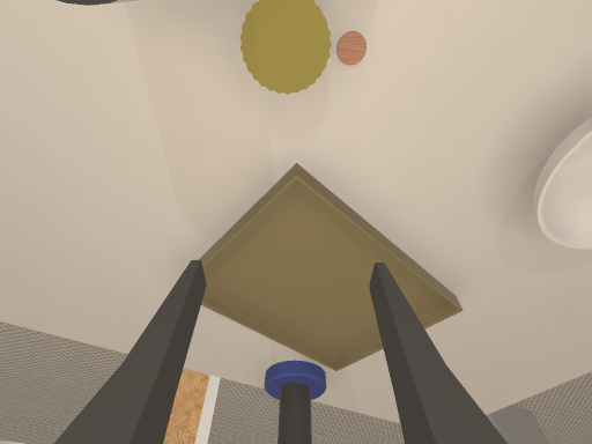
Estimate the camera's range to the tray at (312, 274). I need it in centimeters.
The tray at (312, 274) sits about 31.5 cm away.
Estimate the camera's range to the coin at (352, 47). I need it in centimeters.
The coin at (352, 47) sits about 18.9 cm away.
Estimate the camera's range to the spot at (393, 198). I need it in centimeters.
The spot at (393, 198) sits about 26.0 cm away.
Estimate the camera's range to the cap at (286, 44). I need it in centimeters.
The cap at (286, 44) sits about 16.8 cm away.
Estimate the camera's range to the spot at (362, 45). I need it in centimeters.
The spot at (362, 45) sits about 18.9 cm away.
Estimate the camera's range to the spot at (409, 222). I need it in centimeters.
The spot at (409, 222) sits about 27.6 cm away.
